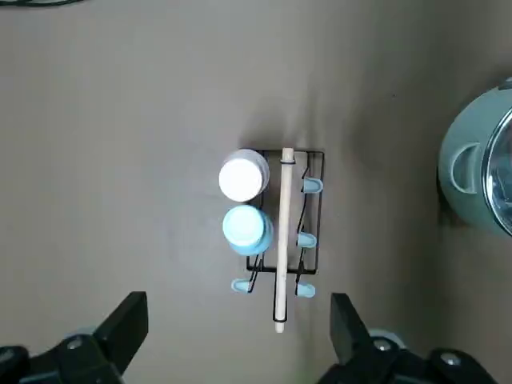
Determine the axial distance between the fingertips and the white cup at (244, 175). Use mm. 255 millimetres
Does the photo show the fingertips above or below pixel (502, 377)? above
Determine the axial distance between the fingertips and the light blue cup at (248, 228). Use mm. 264 millimetres
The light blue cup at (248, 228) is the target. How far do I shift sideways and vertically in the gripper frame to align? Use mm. left by 8 millimetres / down by 26 millimetres
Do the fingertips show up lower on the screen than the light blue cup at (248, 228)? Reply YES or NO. YES
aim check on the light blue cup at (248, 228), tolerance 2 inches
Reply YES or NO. YES
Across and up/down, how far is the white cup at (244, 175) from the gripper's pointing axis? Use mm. left by 13 millimetres / up by 46 millimetres
